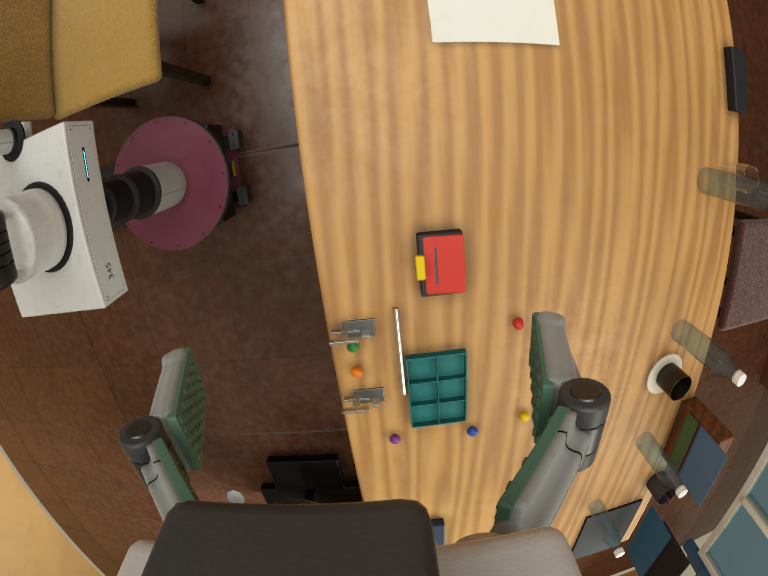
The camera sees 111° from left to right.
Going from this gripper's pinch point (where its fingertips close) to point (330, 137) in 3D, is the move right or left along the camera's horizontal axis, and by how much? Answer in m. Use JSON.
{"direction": "left", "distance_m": 0.090}

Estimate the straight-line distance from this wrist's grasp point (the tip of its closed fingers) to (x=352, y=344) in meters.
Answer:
0.690

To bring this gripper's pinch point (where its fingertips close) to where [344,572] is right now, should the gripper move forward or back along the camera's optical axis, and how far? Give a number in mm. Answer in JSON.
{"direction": "back", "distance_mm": 125}

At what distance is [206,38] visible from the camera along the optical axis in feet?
4.031

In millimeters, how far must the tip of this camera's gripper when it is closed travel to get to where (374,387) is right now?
777

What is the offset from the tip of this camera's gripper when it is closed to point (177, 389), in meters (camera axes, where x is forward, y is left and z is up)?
(-0.034, 0.062, -0.007)

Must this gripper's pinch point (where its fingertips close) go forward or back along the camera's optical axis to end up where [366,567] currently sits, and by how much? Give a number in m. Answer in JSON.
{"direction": "back", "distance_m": 0.125}

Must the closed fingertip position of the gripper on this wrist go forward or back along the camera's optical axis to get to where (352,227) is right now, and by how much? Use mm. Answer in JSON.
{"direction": "forward", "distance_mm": 611}

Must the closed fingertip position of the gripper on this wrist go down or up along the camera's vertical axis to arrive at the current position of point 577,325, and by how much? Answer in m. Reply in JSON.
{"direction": "down", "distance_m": 0.061}

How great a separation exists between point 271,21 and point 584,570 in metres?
4.570

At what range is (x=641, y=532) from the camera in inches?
45.43

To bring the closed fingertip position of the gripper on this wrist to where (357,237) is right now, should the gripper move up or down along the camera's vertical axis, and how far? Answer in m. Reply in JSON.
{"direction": "up", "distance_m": 0.127}

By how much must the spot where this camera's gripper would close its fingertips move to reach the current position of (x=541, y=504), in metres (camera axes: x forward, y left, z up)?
(-0.080, -0.045, -0.021)

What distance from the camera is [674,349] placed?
2.985ft

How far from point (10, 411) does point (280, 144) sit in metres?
2.809

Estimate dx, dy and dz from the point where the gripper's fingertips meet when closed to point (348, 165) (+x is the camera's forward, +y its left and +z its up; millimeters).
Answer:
(567, 57, 258)

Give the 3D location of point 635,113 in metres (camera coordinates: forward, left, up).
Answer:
(0.684, -0.545, 0.378)

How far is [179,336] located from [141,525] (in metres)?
1.954

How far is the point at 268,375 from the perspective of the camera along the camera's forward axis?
69.91 inches

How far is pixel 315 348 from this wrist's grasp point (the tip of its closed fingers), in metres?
1.617
